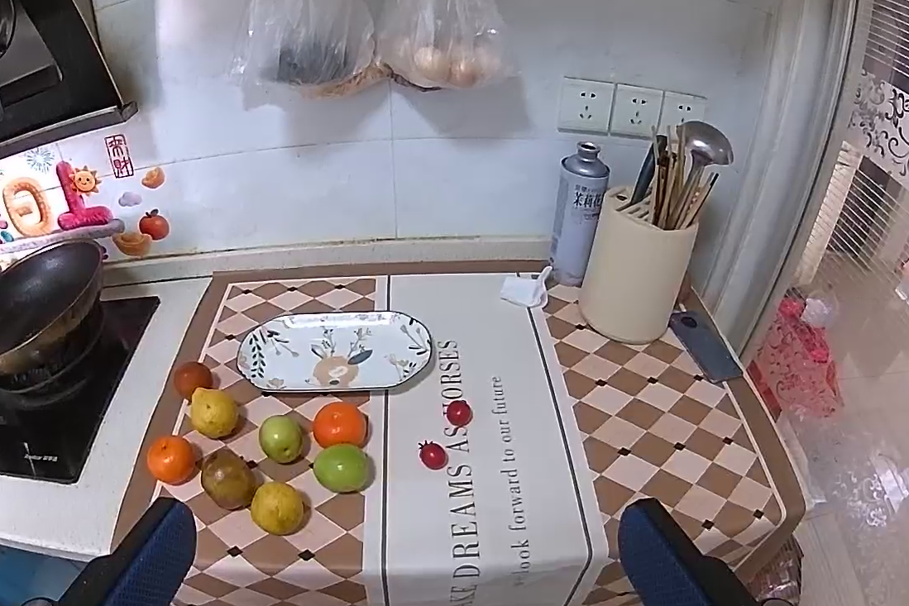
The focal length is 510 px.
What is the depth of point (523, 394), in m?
0.667
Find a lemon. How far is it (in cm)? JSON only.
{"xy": [277, 507], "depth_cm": 50.6}
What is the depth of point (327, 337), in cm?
74.8
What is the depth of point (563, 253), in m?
0.807
